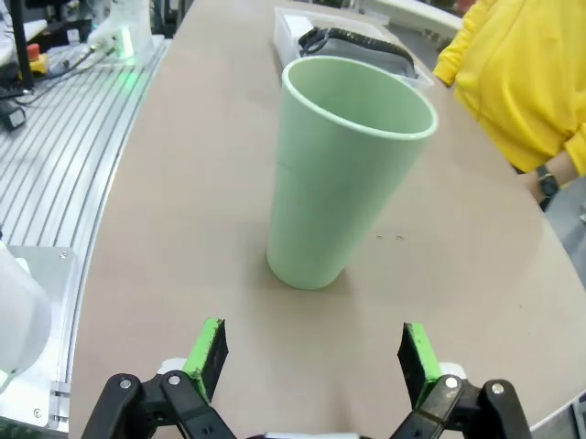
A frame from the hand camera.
**how far between the pale green cup seen at (348, 184) and point (323, 235)**
They're about 4.9cm apart.

**Could you check which is nearer to the camera, the pale green cup seen at (348, 184) or point (219, 101)?**
The pale green cup seen at (348, 184) is the nearer one.

**Distance from camera: which is greater, point (18, 133) or point (48, 417)?**
The more distant is point (18, 133).

**How far does the camera sit from point (454, 244)?**
It's 33.3cm away.

**Given point (71, 352) and point (461, 42), return the one closer to the camera.**
Point (71, 352) sits closer.

